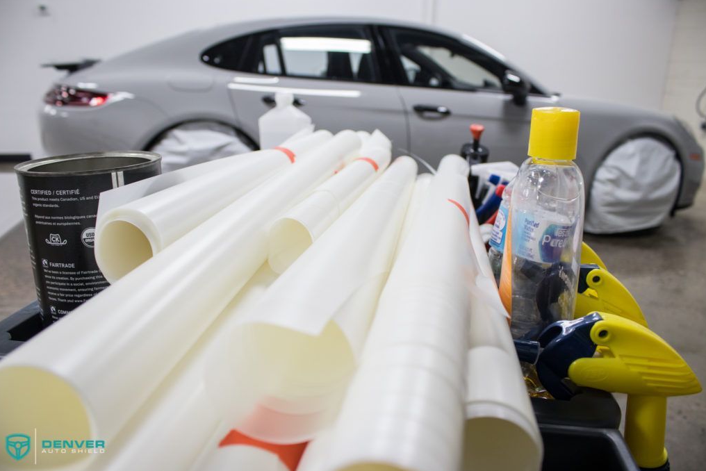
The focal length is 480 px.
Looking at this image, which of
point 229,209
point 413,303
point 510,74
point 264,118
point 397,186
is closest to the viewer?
point 413,303

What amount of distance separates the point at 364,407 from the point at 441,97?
269cm

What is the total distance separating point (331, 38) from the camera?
2878 mm

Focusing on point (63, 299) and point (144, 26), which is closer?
point (63, 299)

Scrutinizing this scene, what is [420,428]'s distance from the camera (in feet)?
0.94

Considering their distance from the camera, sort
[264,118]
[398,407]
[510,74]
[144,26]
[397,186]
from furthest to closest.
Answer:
[144,26] > [510,74] > [264,118] > [397,186] > [398,407]

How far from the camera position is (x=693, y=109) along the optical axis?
16.0 ft

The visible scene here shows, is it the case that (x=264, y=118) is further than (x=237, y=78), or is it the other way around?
(x=237, y=78)

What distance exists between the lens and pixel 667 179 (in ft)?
10.1

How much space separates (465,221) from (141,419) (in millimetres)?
432

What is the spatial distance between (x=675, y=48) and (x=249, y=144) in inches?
178

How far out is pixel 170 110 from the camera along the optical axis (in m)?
2.71

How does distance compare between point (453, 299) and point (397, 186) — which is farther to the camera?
point (397, 186)

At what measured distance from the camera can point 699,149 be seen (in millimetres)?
3123

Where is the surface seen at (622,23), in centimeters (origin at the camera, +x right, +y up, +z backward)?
(260, 204, -463)

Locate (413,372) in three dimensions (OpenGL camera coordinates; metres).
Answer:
(0.04, -0.09, -0.32)

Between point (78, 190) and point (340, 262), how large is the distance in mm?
359

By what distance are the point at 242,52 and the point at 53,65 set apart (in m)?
1.05

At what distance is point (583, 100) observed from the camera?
9.78 ft

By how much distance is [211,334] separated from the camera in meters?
0.48

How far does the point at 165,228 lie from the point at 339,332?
0.77ft

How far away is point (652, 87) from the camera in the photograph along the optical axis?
494cm

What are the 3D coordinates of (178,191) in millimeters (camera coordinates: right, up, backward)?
(-204, 52, -563)
